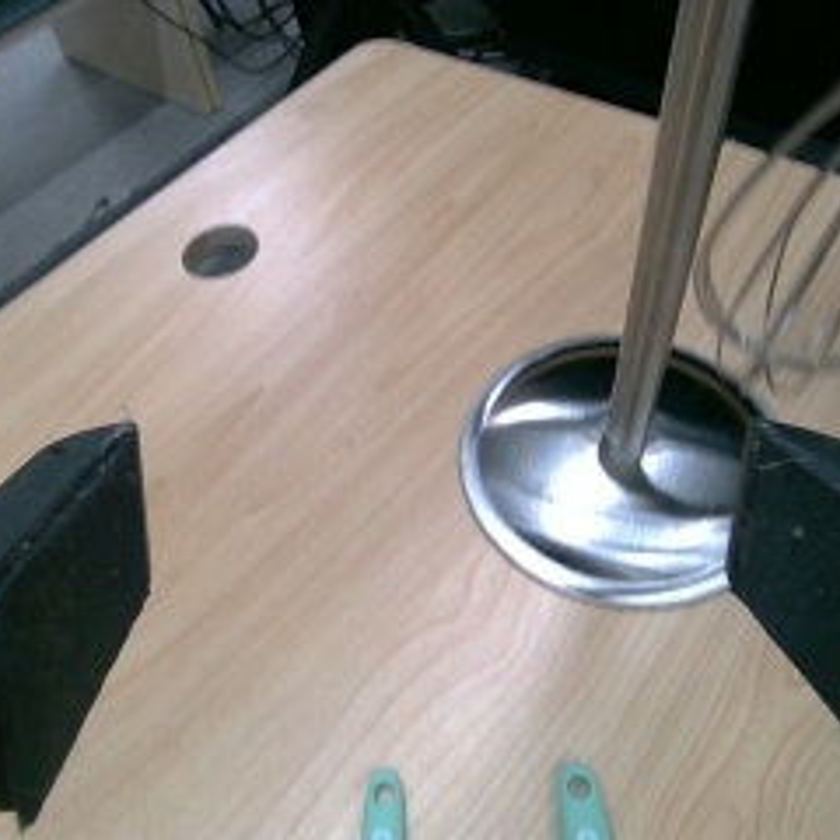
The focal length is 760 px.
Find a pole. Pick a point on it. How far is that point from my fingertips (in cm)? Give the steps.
Where the fingertips would meet: at (427, 463), depth: about 11.2 cm
Pole: at (673, 225), depth: about 23.1 cm
Forward = object depth - fingertip depth = 23.1 - 11.2 = 11.9 cm
Right of the fingertips: about 8.7 cm
Down from the fingertips: about -6.6 cm
Distance = sqrt(forward^2 + right^2 + down^2) = sqrt(11.9^2 + 8.7^2 + (-6.6)^2) = 16.2 cm
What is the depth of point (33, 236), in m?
1.470
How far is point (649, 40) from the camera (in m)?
1.258
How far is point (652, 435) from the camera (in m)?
0.346
